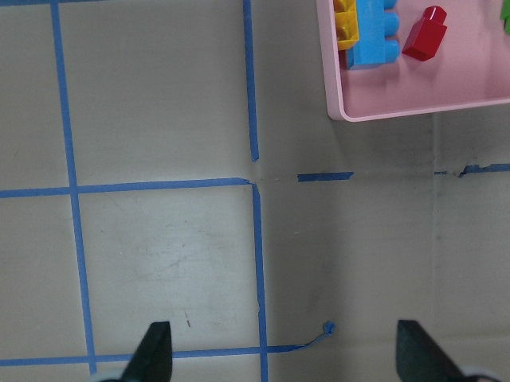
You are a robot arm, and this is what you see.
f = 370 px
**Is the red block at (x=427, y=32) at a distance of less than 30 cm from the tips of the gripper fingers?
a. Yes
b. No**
b.

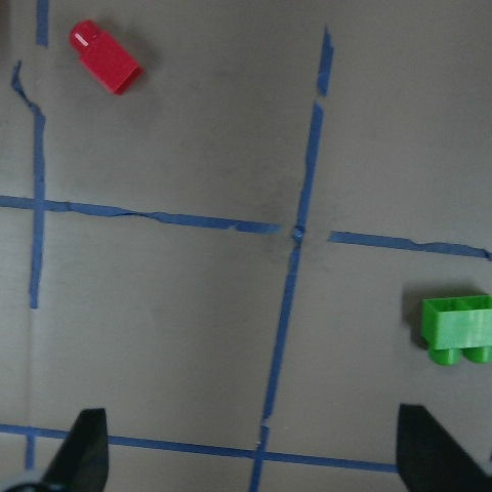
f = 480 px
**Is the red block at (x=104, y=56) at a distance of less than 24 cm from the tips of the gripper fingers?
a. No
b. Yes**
a.

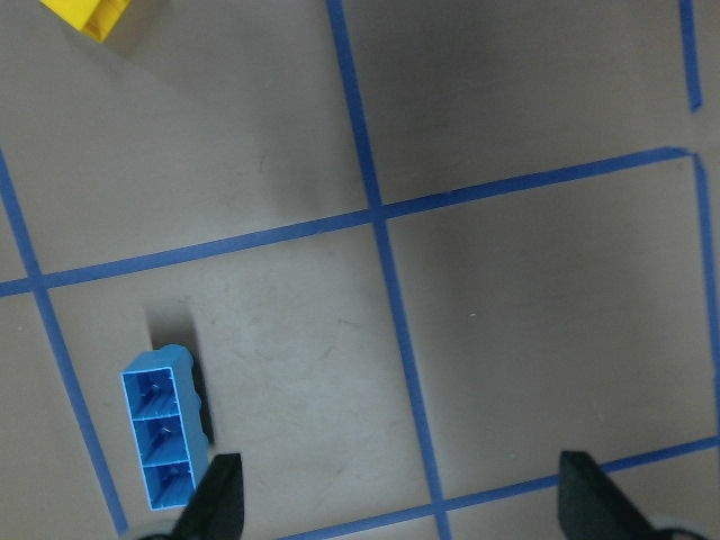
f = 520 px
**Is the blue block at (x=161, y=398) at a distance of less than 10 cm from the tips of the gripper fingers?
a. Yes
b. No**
b.

